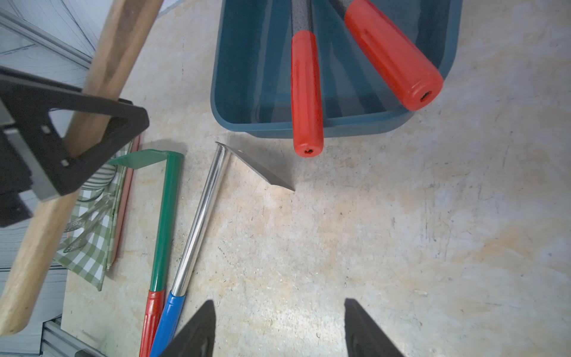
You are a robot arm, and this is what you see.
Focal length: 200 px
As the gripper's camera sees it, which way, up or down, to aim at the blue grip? Down.
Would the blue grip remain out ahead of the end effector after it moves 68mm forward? Yep.
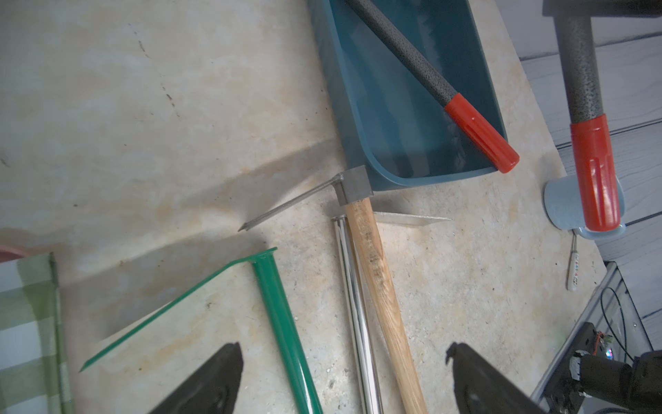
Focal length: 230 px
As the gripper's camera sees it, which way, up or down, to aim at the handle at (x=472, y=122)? Up.
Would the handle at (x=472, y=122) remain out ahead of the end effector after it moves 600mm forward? Nope.
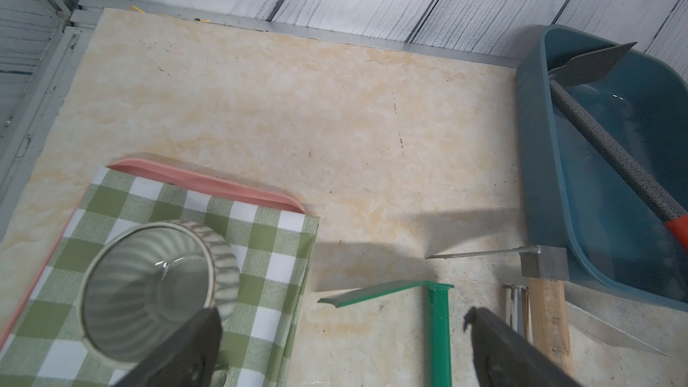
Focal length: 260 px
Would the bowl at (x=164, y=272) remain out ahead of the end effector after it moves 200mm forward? Nope.
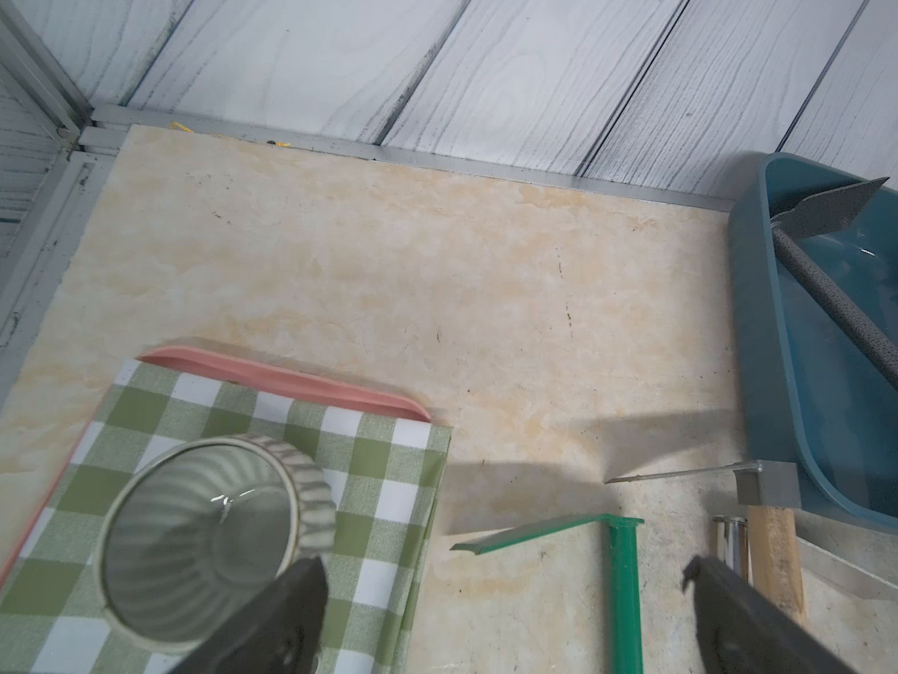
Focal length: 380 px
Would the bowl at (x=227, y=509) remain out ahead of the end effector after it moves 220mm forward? Nope.
